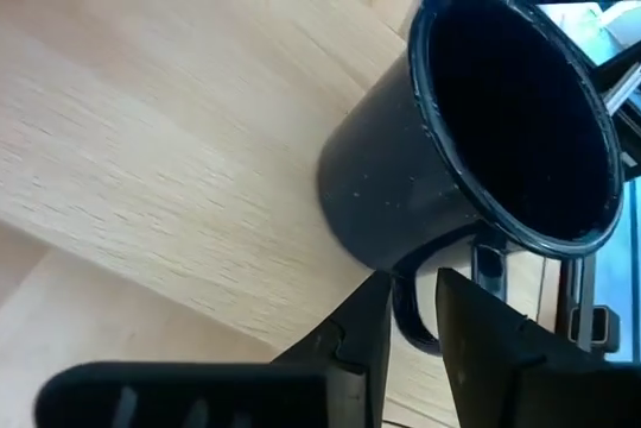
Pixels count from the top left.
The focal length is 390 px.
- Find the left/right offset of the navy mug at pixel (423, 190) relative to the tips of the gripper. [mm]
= 6 to the right
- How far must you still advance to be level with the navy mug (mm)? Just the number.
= 19
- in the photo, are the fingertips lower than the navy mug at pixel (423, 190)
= yes
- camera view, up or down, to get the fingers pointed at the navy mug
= up
